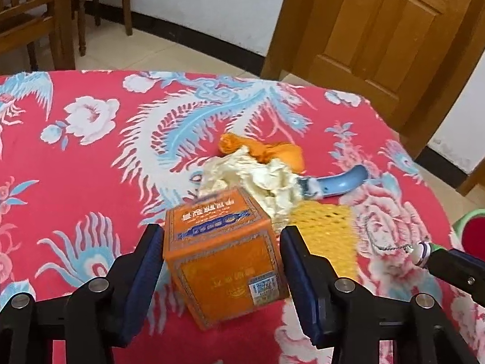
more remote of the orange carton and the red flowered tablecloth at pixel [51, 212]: The red flowered tablecloth.
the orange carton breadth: 4.6 cm.
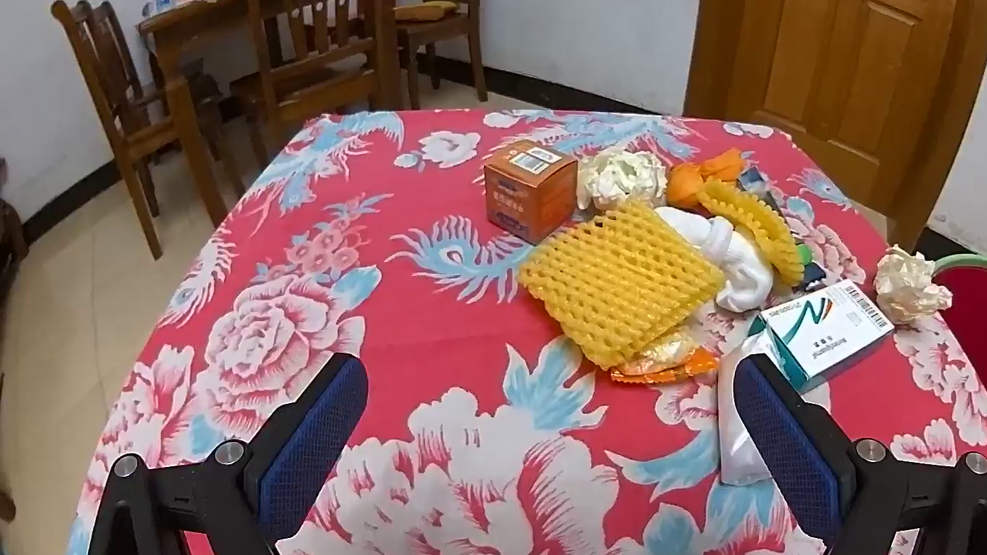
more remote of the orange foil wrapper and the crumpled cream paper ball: The crumpled cream paper ball.
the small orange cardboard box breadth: 6.0 cm.
